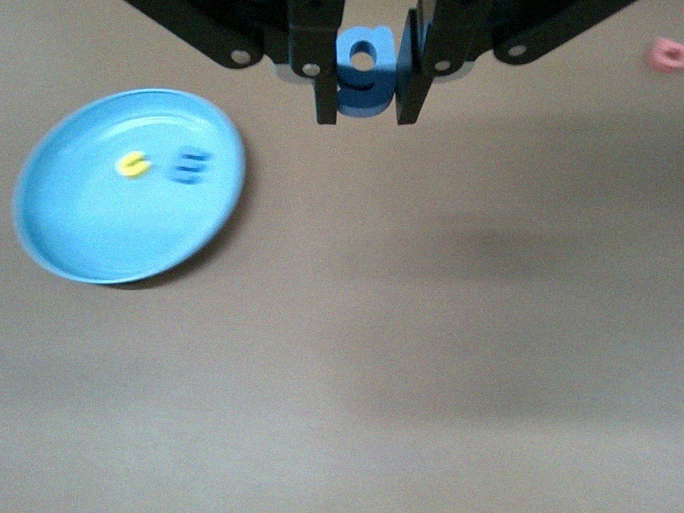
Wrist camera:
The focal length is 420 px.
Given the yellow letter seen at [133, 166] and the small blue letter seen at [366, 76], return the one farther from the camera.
yellow letter
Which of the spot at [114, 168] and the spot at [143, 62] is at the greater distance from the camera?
spot at [143, 62]
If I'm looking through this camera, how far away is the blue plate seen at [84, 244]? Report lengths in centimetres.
35.0
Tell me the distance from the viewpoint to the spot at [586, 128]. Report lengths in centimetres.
37.5
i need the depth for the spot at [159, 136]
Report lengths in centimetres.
39.1
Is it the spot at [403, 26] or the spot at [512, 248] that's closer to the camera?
spot at [512, 248]
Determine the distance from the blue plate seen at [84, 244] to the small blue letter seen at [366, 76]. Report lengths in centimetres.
31.1
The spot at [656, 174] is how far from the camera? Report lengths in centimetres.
35.3
